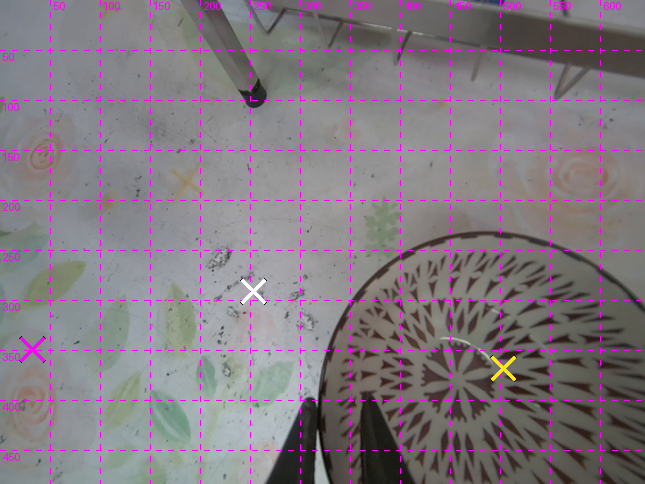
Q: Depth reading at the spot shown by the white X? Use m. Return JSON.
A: {"value_m": 0.171}
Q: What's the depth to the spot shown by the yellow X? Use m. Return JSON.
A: {"value_m": 0.117}
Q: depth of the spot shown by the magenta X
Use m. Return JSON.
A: {"value_m": 0.201}
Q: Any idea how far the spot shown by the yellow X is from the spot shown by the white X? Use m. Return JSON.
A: {"value_m": 0.140}
